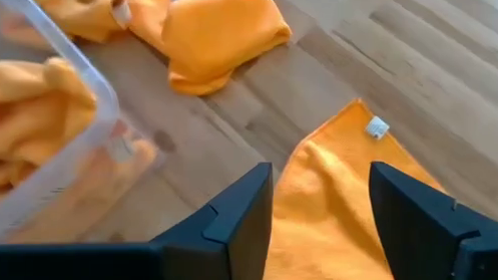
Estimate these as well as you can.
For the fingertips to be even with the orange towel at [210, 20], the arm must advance 28.1cm.
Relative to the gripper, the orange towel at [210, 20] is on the left.
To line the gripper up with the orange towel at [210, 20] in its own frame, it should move 10.6cm to the left and 3.2cm up.
